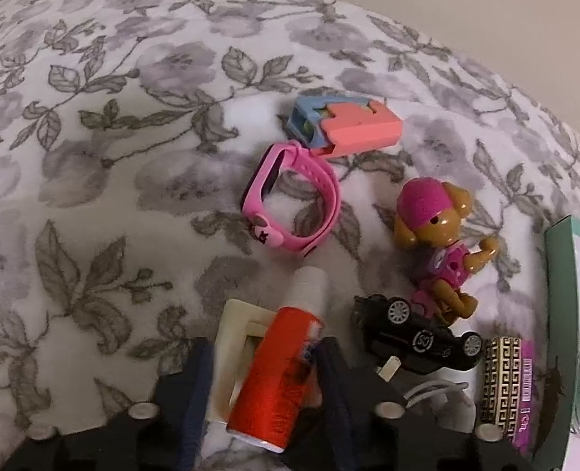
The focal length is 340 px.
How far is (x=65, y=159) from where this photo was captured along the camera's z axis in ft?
0.60

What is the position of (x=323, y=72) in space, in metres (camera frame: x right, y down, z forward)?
(0.028, -0.130, 0.249)

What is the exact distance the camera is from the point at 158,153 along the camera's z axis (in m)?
0.19

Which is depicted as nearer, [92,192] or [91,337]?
[91,337]

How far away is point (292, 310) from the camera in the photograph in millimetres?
128

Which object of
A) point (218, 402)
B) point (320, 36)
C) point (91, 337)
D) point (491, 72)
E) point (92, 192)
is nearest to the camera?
point (218, 402)

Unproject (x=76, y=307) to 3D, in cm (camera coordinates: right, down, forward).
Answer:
(-10.9, 3.6, 14.8)

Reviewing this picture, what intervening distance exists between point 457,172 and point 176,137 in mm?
194

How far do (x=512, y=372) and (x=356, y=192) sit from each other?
14.3 centimetres

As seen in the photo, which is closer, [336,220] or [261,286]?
[261,286]

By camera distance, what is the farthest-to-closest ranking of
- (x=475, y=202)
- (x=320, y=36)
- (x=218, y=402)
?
(x=320, y=36) > (x=475, y=202) > (x=218, y=402)

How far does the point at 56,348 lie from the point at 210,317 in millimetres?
84

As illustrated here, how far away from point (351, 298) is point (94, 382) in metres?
0.14

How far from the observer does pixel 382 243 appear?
0.628 feet

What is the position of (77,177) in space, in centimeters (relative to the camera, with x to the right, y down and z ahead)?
(-13.0, -3.8, 17.9)

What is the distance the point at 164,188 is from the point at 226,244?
0.05 meters

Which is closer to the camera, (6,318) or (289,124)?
(6,318)

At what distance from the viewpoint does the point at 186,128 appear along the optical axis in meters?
0.20

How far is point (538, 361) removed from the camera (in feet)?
0.57

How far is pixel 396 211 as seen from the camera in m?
0.19

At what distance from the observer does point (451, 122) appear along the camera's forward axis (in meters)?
0.24

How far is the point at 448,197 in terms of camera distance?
170 mm

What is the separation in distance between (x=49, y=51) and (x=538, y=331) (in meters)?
0.47
